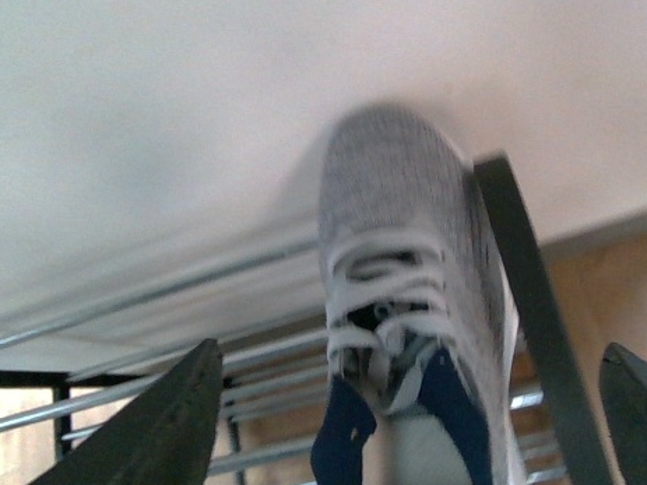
### Would you say the point at [133, 23] lies more than 5 inches from where the camera is? (yes/no)
Yes.

### Give the depth of the point at [376, 431] relative to the camera. Reply in plain English.
Approximately 8 inches.

### Report the point-to-point distance between the point at [568, 18] and the point at [376, 431]. Reply in plain English.
Close to 8 inches.

### Estimate the distance between the camera and the point at [435, 290]. Reply in plain English.
The point at [435, 290] sits about 9 inches away.

